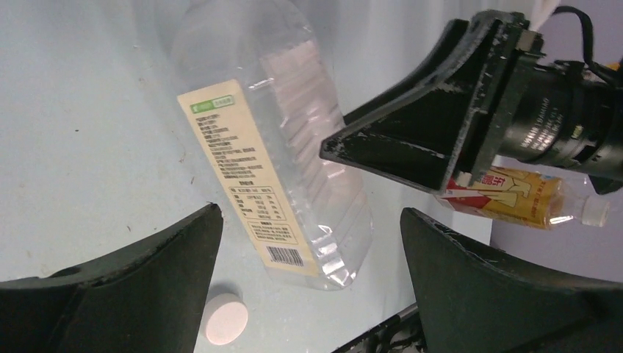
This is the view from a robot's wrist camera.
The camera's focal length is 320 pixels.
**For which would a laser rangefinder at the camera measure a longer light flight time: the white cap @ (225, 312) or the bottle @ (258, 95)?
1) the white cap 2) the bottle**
1

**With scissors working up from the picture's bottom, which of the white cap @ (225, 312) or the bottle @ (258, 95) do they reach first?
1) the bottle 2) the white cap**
2

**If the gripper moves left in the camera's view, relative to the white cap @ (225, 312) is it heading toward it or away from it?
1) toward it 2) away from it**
1

